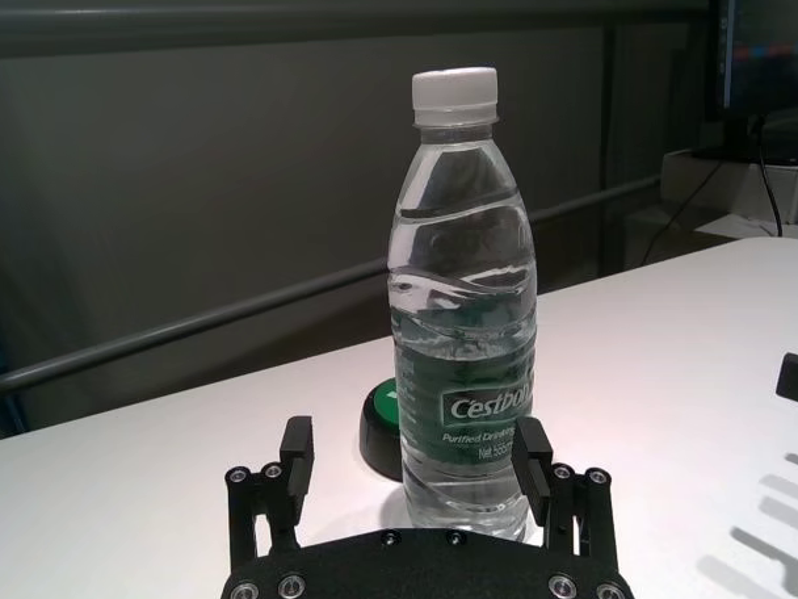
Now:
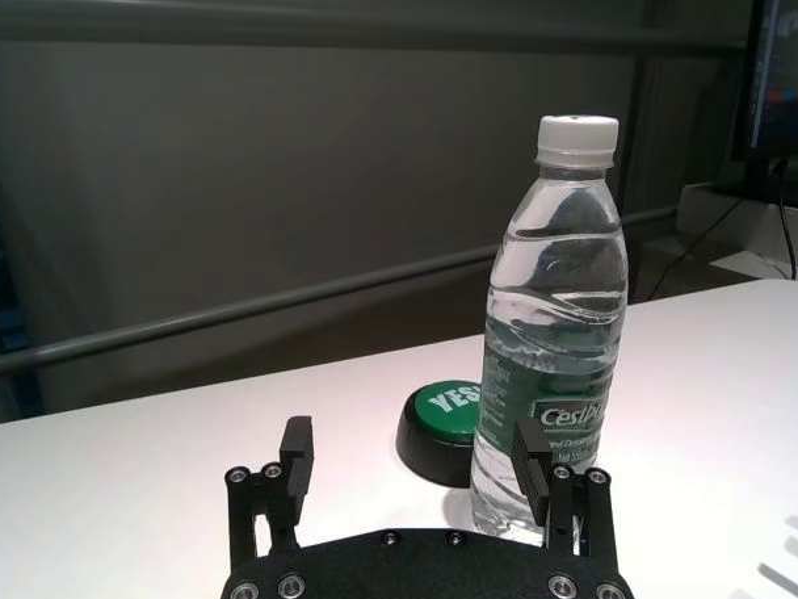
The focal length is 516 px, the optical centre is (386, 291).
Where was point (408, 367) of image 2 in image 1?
[368, 362]
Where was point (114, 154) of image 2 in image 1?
[73, 170]
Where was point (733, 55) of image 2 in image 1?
[700, 17]
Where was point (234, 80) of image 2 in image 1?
[188, 85]
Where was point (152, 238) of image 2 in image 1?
[121, 252]
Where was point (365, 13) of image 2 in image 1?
[309, 4]
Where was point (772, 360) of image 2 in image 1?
[744, 323]
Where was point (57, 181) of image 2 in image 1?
[16, 203]
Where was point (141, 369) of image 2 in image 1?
[124, 385]
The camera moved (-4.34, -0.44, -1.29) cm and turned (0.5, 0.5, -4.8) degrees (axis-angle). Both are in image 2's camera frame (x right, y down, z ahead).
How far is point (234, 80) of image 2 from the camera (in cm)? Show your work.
Same point in image 1: (188, 85)
Lens distortion: small
With the camera's turn undone = (188, 85) rotated by (-0.5, -0.5, 4.8) degrees = (201, 74)
Disparity in x = 201 - 234 = -33 px
Pixels from centre = 201 - 386 = -185 px
Depth = (focal length * move right - pixels from centre * move ahead) / disparity = (516 * (-4.34) - (-185) * (-1.29)) / (-33) = (-2239.44 - 238.65) / (-33) = -2478.09 / (-33) = 75.1 cm
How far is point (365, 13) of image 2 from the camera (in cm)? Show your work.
Same point in image 1: (309, 4)
Lens distortion: small
With the camera's turn undone = (309, 4) rotated by (-0.5, -0.5, 4.8) degrees = (329, 4)
Disparity in x = 329 - 365 = -36 px
Pixels from centre = 329 - 386 = -57 px
Depth = (focal length * move right - pixels from centre * move ahead) / disparity = (516 * (-4.34) - (-57) * (-1.29)) / (-36) = (-2239.44 - 73.53) / (-36) = -2312.97 / (-36) = 64.2 cm
